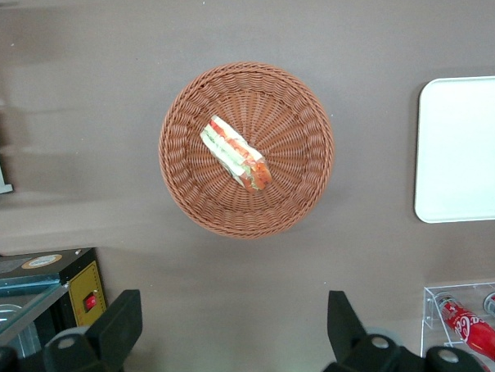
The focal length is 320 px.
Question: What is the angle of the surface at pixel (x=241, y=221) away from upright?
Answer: 37 degrees

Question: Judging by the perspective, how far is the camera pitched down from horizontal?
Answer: 80 degrees

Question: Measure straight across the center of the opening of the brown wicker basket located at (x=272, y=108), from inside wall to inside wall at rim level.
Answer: 277 mm

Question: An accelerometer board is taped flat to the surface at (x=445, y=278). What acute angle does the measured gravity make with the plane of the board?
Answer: 90 degrees

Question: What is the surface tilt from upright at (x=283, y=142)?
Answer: 87 degrees

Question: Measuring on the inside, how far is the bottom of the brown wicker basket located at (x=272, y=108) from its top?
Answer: 47 mm

